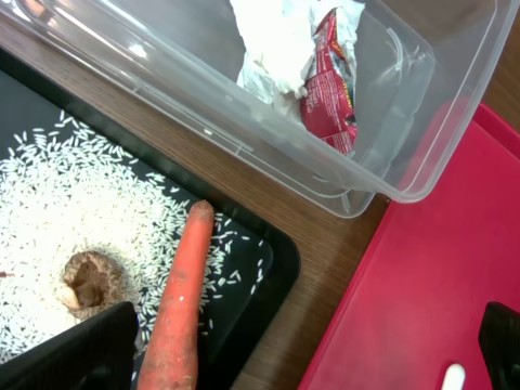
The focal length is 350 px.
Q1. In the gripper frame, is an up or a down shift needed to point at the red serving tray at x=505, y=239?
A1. down

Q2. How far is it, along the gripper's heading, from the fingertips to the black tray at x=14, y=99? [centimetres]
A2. 16.1 cm

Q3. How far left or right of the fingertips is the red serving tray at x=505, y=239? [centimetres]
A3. right by 20.4 cm

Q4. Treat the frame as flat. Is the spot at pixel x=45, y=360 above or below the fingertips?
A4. below

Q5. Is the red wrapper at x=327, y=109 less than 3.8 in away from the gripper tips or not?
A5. no

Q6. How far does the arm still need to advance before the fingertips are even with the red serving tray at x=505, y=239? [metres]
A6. 0.241 m

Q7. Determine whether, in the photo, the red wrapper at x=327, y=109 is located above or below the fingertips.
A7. above

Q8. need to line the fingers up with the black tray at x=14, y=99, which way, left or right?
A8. left

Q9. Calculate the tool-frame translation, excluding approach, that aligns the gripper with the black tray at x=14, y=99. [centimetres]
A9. left by 19.5 cm / up by 2.9 cm

